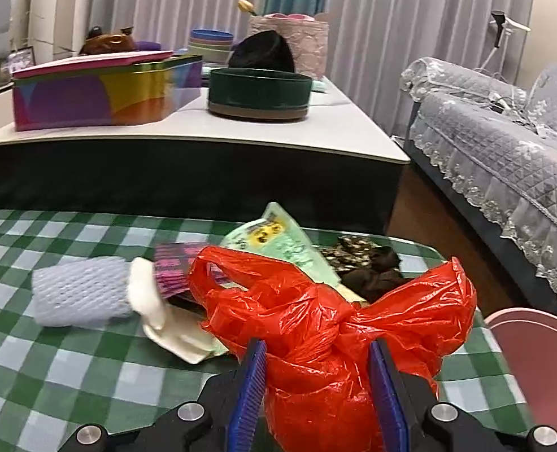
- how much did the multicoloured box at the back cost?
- i can't tell its price from a photo.
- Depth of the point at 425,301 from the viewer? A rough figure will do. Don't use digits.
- One hundred twenty-eight millimetres
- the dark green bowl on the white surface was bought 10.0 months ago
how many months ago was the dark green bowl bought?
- it was bought 10.0 months ago.
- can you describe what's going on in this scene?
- a gripper with two blue-tipped fingers is at a knotted red plastic bag, over a table with a green and white checked cloth. behind the bag are a green packet and some other small items. further back there's a white-topped surface with a colourful box and a dark green bowl, plus grey curtains and a seat with a lacy cover.
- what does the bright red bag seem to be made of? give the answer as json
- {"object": "red bag", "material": "thin plastic"}
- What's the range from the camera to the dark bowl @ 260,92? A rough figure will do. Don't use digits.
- Four hundred nine millimetres
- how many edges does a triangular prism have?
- a triangular prism has nine edges.
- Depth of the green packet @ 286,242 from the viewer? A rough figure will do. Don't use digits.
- Two hundred eighty-one millimetres
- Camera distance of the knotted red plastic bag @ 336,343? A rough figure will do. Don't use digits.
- One hundred twenty millimetres
